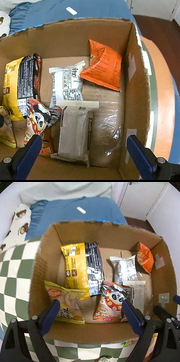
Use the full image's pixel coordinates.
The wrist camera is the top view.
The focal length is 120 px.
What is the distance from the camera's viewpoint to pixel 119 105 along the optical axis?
0.736ft

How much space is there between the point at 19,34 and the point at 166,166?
283 mm

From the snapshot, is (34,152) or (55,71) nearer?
(34,152)

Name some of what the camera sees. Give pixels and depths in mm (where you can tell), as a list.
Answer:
- white pack (65,83): 222 mm
- open cardboard box (137,107): 151 mm
- yellow chicken-feet pack (7,130): 214 mm
- clear wrapper (108,130)
- yellow-and-black bag (18,85): 231 mm
- grey bar (75,132): 187 mm

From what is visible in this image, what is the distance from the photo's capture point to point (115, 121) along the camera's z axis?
0.215 meters

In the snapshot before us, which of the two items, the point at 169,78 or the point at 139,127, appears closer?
the point at 139,127

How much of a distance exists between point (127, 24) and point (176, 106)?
0.625 ft

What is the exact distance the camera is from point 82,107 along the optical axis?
0.692 feet

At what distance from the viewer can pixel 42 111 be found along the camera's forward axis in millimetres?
204

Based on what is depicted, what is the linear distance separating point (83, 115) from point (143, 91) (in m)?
0.109

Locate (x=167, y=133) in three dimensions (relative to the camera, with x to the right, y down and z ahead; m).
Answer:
(0.153, 0.078, 0.176)

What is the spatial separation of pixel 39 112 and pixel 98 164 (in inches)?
6.05

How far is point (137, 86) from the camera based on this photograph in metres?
0.158

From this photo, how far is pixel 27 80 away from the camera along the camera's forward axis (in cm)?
23.2

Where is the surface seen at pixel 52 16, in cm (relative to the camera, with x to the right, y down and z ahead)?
(-32.4, -68.3, 86.1)

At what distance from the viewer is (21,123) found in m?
0.241

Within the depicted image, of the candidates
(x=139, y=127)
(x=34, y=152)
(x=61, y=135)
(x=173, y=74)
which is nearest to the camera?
(x=34, y=152)

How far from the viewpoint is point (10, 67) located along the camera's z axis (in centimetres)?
24.8
